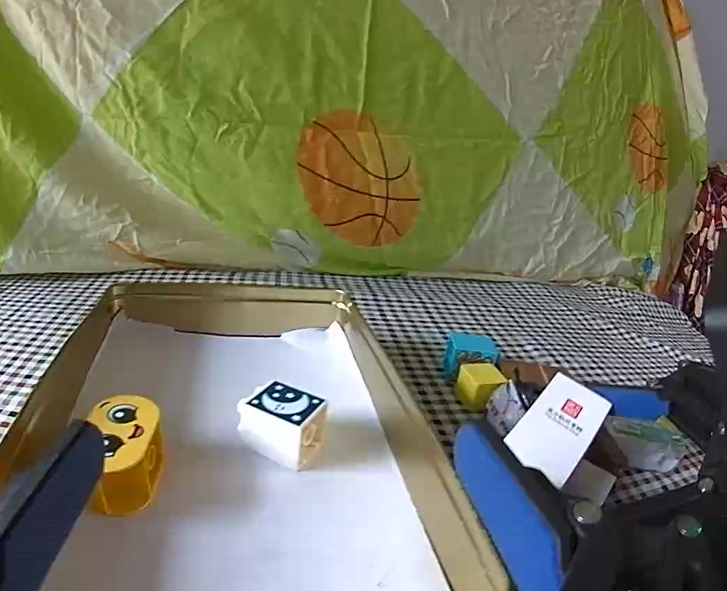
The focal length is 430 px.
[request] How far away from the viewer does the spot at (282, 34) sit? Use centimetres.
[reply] Estimated at 38.8 cm.
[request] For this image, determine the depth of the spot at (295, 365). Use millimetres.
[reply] Estimated at 318 mm.
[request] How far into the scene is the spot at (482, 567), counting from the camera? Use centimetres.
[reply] I'd say 13.0 cm.
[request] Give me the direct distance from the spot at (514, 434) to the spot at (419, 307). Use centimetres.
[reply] Around 29.2 cm, point to point.
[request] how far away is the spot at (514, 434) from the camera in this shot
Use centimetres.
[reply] It's roughly 19.4 cm from the lens.
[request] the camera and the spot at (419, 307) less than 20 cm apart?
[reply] No
